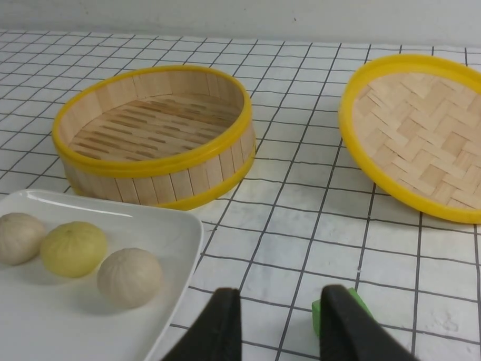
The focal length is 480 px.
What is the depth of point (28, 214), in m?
0.463
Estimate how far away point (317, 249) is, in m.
0.445
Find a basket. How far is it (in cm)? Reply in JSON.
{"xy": [154, 136], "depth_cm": 57.7}
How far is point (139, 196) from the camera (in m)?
0.486
